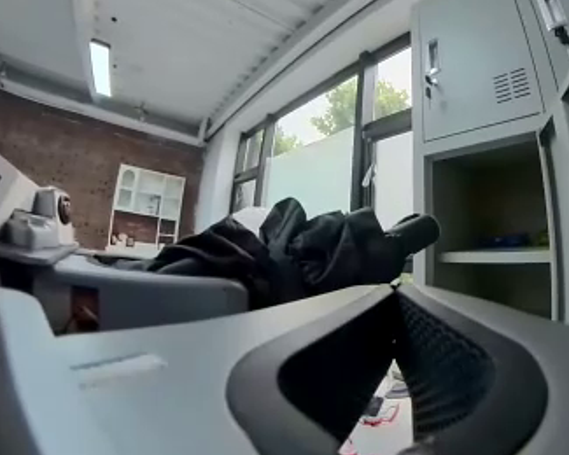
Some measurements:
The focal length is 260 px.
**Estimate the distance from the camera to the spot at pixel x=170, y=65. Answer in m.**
~2.77 meters.

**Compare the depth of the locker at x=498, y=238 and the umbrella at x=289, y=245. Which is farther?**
The locker.

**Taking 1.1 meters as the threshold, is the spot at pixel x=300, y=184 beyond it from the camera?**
Yep.

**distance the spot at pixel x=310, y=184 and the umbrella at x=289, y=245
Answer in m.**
~2.09 meters.

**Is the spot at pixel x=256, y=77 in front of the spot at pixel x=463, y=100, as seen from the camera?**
Nope.

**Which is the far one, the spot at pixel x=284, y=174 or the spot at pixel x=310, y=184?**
The spot at pixel x=284, y=174.

